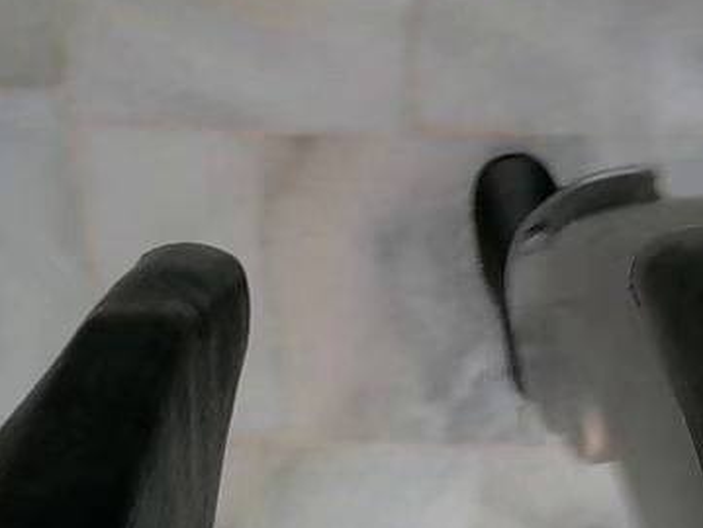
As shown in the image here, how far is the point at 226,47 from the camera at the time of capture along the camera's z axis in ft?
1.993

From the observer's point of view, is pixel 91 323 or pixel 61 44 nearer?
pixel 91 323

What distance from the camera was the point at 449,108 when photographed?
1.969 feet

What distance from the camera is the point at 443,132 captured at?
60.3cm

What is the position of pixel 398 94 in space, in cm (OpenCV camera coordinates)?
(3.7, -13.1, 60.2)

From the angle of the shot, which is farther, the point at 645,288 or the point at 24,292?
the point at 24,292

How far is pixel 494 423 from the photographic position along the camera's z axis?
2.094 ft

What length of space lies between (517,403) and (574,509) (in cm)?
10.2

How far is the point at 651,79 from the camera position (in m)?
0.582

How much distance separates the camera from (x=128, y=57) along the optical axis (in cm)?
61.5

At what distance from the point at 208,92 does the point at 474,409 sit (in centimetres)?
33.0

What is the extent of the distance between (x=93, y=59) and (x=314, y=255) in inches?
9.09

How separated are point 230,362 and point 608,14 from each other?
56.5cm

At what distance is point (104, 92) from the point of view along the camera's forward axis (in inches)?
24.46

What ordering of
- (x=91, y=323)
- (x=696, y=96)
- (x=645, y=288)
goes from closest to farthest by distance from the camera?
1. (x=91, y=323)
2. (x=645, y=288)
3. (x=696, y=96)

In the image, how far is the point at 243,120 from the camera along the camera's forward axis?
61.6 cm

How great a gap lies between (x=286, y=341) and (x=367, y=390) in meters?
0.076

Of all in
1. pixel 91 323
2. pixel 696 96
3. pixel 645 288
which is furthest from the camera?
pixel 696 96

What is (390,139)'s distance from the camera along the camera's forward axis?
1.995 feet

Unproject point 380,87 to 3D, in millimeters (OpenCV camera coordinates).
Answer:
(24, -137, 602)

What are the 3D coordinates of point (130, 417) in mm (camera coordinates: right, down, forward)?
(-17, 12, 63)

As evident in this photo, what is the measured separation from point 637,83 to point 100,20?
1.370 ft

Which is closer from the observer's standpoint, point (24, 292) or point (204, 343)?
point (204, 343)
